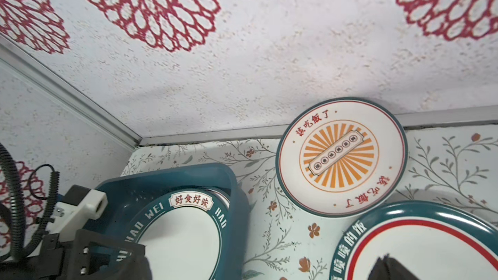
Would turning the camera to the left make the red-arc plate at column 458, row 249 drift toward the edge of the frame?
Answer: Yes
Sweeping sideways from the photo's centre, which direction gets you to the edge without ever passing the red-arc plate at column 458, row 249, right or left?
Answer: Left
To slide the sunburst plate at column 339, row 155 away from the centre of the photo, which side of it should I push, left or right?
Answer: Left
